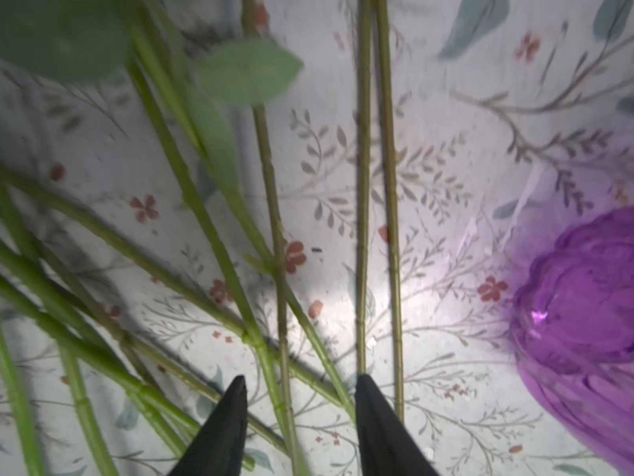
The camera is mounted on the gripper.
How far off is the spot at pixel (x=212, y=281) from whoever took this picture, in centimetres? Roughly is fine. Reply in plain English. I'd estimate 13 centimetres.
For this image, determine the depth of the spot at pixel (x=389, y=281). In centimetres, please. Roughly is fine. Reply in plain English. 14 centimetres, roughly.
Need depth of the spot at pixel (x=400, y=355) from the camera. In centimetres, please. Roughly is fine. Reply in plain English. Depth: 14 centimetres.
